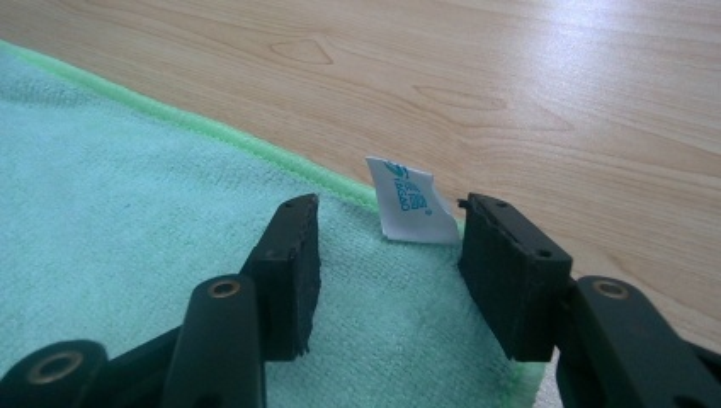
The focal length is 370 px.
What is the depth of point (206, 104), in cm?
14.8
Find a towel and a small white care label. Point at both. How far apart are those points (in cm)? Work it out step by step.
Towel: pixel (143, 189), depth ≈ 10.7 cm
Small white care label: pixel (417, 218), depth ≈ 9.2 cm
Difference across the image ≈ 7.7 cm
Depth difference = 10.7 - 9.2 = 1.5 cm
Distance = sqrt(difference across the image^2 + depth difference^2) = sqrt(7.7^2 + 1.5^2) = 7.8 cm
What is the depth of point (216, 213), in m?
0.100
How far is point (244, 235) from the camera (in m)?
0.097
